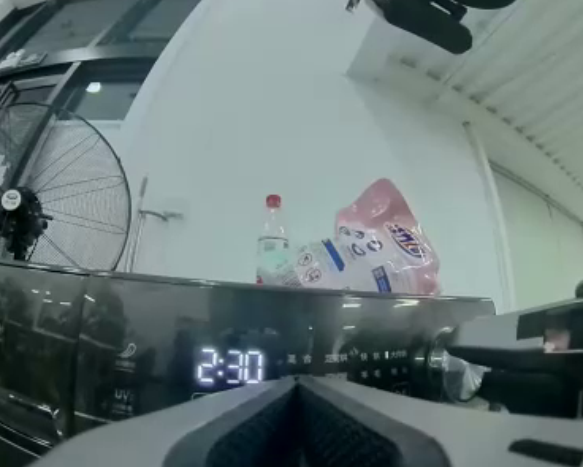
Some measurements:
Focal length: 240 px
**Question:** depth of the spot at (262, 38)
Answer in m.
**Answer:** Depth: 1.357 m.

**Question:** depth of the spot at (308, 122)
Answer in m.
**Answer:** Depth: 1.188 m.

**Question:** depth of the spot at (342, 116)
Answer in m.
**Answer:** Depth: 1.266 m.

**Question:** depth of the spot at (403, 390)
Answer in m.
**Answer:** Depth: 0.144 m.

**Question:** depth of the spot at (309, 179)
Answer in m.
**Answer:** Depth: 1.078 m.

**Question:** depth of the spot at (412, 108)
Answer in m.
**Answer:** Depth: 1.485 m.

